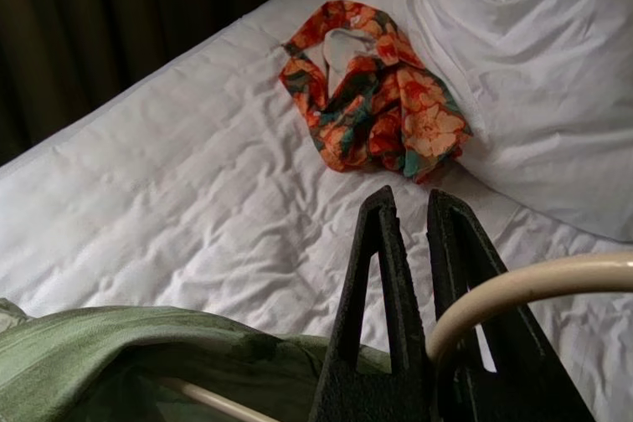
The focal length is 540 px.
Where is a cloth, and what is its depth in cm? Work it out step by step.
Position in the image: (377, 106)
Edge pixels: (310, 134), (420, 61)
Span in pixels = √((420 − 310)² + (134 − 61)²) = 132 px
Actual span ≈ 22.4 cm
Distance from the camera = focal length × actual span / span in pixels = 540 × 22.4 / 132 = 91.6 cm
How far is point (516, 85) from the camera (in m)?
0.823
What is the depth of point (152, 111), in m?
0.909
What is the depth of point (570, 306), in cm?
77.4
